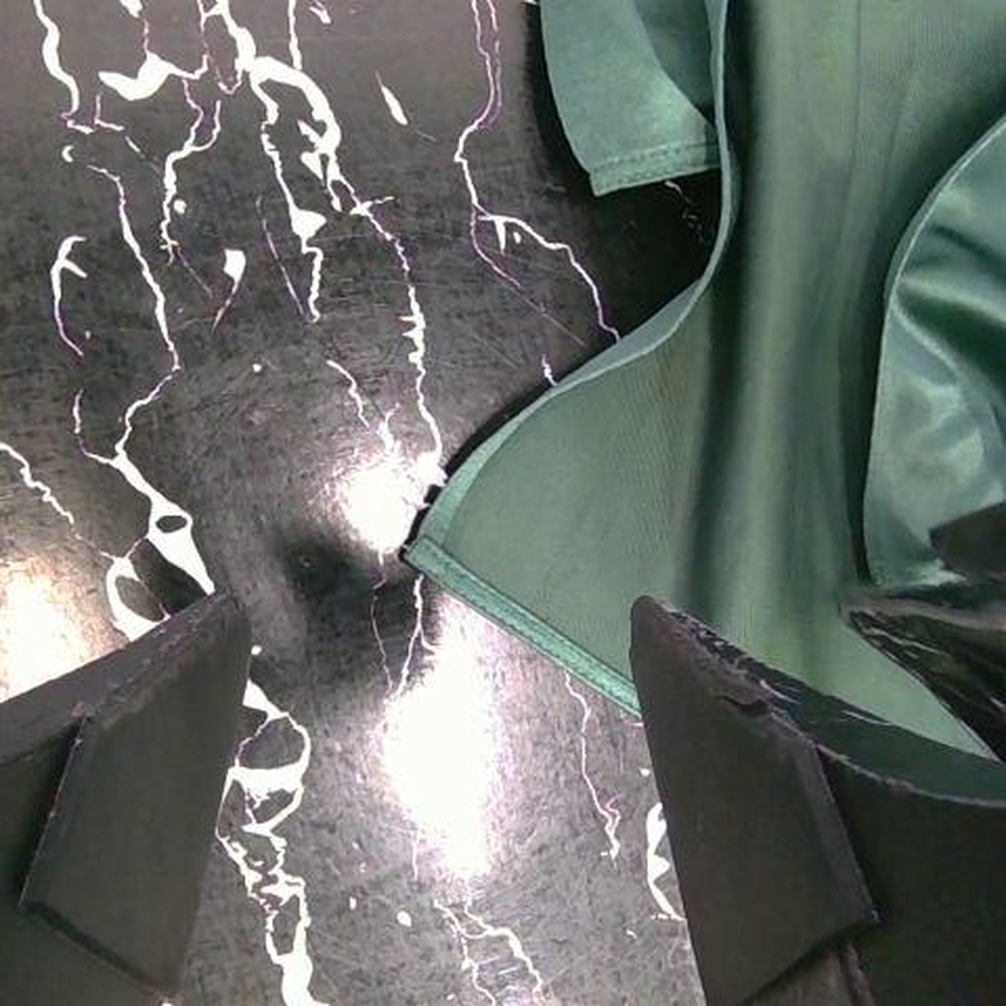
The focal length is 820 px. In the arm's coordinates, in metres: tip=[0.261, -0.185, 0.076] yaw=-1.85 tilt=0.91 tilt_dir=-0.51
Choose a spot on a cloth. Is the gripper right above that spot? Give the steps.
Cloth: at (893, 355)
Spot straight below the gripper: (375, 586)
Offset right in the image ≈ 0.165 m
Offset up in the image ≈ 0.070 m
Image right, in the arm's axes = (cos(yaw), sin(yaw)) = (cos(-1.85), sin(-1.85)) = (-0.276, -0.961)
Image up, in the arm's axes = (-sin(yaw), cos(yaw)) = (0.961, -0.276)
Move = offset right × image right + offset up × image up = 0.165 × (-0.276, -0.961) + 0.070 × (0.961, -0.276) = (0.022, -0.178) m
Target = tip + move = (0.261, -0.185) + (0.022, -0.178) = (0.283, -0.363) m
Length of the move = √(0.022² + (-0.178)²) = 0.179 m
Lined up (within 0.02 m)? 0.179 ≥ 0.02, so no
